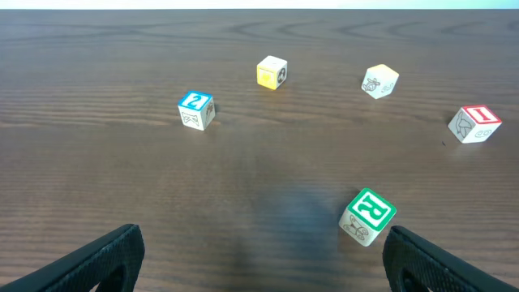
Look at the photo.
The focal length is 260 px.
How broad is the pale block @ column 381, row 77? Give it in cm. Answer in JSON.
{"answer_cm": 4.1}
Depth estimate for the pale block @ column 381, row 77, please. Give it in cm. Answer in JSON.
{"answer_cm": 33.0}
